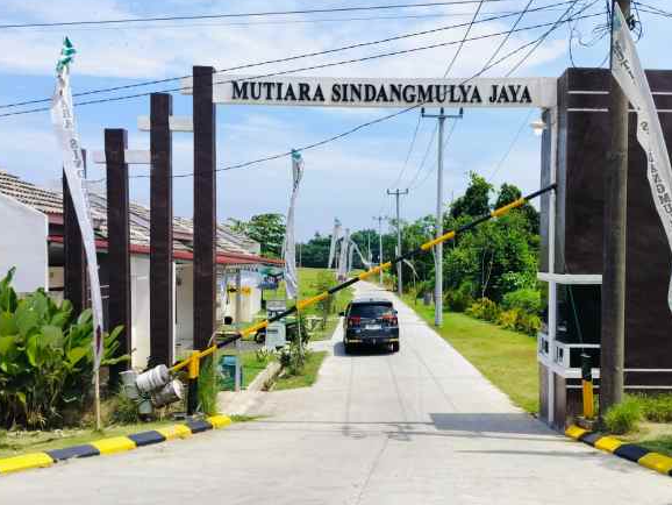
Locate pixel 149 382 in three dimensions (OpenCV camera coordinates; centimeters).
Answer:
(-277, 194, 1173)

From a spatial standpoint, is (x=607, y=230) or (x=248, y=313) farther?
(x=248, y=313)

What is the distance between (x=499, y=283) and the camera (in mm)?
42976

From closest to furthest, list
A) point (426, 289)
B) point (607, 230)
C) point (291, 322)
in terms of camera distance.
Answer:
point (607, 230), point (291, 322), point (426, 289)

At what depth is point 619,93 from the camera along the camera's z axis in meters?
10.5

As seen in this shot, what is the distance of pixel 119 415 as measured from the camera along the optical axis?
11719mm

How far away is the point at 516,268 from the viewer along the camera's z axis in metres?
43.3

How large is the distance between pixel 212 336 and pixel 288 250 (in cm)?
757

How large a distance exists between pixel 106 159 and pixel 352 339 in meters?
12.5

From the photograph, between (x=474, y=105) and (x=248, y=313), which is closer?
(x=474, y=105)

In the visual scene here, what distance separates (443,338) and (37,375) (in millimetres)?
20505

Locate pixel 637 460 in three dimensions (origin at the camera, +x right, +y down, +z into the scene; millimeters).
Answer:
(3398, 2338, 8523)

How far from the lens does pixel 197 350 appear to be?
41.3ft

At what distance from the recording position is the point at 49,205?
59.5 feet

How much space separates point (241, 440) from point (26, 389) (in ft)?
9.59

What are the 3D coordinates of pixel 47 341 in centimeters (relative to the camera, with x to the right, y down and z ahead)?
(-380, 118, 1046)

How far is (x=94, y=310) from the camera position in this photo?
1066 centimetres

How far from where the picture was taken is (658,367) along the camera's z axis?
11700mm

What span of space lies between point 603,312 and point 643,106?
2792 mm

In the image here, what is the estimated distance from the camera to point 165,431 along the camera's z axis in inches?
424

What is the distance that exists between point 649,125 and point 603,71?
2201mm

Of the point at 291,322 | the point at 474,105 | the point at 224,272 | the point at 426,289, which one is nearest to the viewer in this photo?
the point at 474,105
